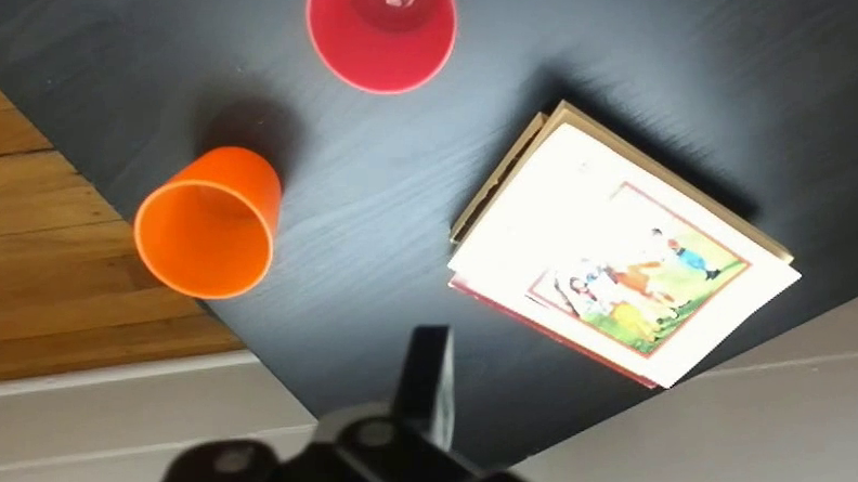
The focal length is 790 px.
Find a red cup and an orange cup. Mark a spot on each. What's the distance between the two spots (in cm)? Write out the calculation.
Red cup: at (379, 5), depth ≈ 48.8 cm
Orange cup: at (206, 217), depth ≈ 52.2 cm
Gap across the image ≈ 17.5 cm
Depth gap = 52.2 − 48.8 = 3.4 cm
Distance = √(gap across the image² + depth gap²) = √(17.5² + 3.4²) = 17.8 cm
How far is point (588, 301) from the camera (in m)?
0.56
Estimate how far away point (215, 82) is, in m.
0.50
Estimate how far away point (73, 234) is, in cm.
103.0
